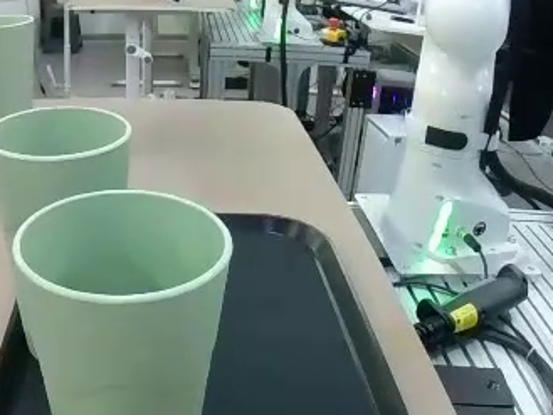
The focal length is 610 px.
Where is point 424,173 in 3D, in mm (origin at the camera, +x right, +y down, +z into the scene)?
(205, -49, 832)

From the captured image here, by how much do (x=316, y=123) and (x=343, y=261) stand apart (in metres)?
2.150

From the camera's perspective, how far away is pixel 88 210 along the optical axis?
0.871 ft

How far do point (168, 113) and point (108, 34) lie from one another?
4.000m

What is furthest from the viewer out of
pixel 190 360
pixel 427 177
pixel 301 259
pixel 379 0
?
pixel 379 0

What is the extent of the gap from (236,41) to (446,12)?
1.763 metres

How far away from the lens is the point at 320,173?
2.381 ft

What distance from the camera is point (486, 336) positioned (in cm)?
71.0

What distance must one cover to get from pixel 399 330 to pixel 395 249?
0.401m

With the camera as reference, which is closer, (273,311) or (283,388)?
(283,388)

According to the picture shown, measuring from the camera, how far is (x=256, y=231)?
56.9 centimetres

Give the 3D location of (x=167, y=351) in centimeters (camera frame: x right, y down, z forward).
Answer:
(-4.0, 5.4, 22.0)

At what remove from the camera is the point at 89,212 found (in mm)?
266

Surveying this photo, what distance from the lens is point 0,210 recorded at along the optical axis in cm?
32.6

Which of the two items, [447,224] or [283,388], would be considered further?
[447,224]

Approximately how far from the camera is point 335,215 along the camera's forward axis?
0.627 meters

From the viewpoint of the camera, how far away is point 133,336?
0.210m

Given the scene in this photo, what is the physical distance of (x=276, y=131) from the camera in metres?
0.838

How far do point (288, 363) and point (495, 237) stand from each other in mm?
571

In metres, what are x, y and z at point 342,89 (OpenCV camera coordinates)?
(0.289, -0.508, 2.606)

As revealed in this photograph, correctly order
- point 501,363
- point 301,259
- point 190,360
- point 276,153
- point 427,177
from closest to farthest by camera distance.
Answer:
point 190,360 < point 301,259 < point 501,363 < point 276,153 < point 427,177

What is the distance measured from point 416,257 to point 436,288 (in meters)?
0.081

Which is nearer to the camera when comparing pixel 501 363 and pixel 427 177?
pixel 501 363
